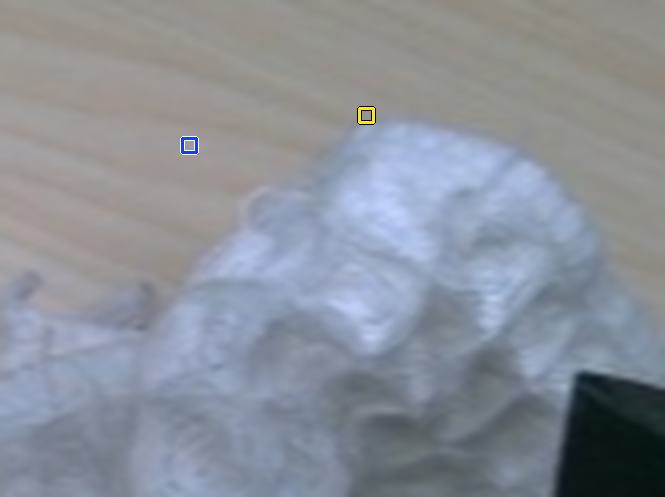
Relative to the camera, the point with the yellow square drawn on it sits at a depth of 0.205 meters.
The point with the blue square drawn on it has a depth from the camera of 0.190 meters.
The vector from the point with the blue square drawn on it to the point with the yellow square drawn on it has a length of 0.035 meters.
